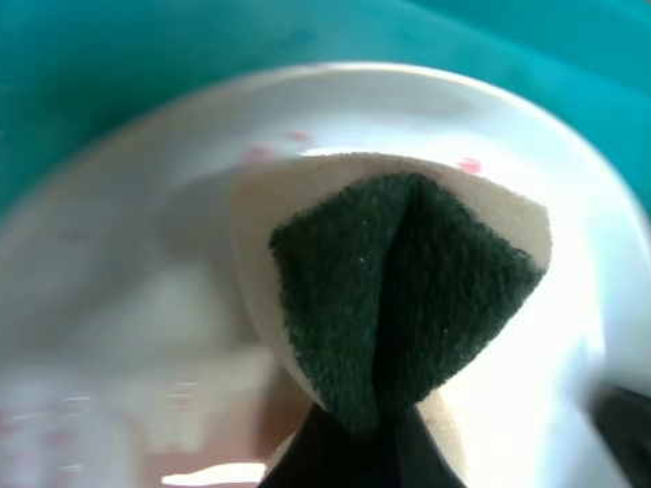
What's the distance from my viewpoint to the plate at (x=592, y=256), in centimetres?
About 13.6 cm from the camera.
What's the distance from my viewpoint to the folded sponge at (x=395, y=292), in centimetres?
About 7.0 cm from the camera.
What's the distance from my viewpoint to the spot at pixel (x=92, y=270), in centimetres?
About 10.3 cm from the camera.
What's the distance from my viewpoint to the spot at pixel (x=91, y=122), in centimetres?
About 9.9 cm from the camera.
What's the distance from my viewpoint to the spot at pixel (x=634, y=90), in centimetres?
About 12.6 cm from the camera.
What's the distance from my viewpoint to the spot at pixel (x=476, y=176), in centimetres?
About 12.4 cm from the camera.
